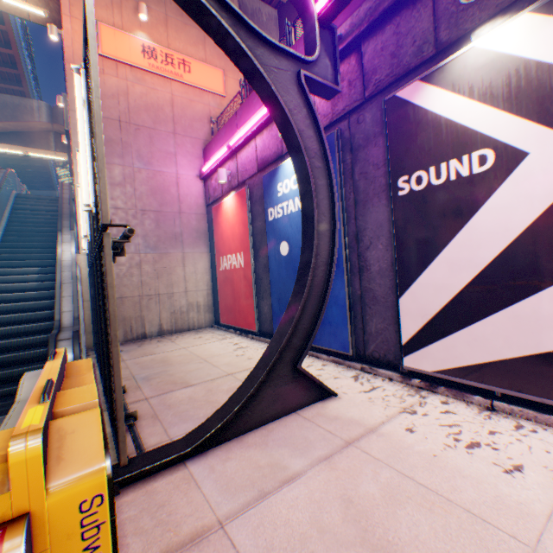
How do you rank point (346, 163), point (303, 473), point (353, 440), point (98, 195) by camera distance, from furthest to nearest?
point (346, 163)
point (98, 195)
point (353, 440)
point (303, 473)

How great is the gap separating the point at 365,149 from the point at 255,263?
446 cm

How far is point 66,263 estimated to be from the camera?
718cm

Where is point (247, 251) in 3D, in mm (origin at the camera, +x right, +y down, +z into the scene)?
(-874, -770, 8352)

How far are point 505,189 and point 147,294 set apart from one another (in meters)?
9.88

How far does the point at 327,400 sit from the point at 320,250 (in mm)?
2233

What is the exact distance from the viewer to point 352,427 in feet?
10.9

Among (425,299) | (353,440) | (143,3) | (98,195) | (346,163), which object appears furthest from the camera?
(143,3)

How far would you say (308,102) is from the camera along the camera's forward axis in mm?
4129

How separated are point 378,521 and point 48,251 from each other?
1110cm

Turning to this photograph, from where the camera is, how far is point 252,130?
24.9 feet

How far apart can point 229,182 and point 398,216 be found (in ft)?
21.1

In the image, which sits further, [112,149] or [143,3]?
[143,3]

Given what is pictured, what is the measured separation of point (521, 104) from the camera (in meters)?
3.10

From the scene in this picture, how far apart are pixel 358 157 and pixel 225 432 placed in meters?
4.88

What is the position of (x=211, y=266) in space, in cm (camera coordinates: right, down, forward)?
(-262, -40, 1112)

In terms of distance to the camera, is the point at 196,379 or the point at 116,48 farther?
the point at 116,48

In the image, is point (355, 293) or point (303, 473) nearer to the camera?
point (303, 473)

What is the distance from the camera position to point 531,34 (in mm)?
2992

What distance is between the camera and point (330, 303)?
224 inches

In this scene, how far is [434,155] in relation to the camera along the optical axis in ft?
12.7

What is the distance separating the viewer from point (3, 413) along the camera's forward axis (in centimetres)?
441

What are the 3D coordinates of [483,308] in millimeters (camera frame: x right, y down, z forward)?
(2627, 400, 3510)
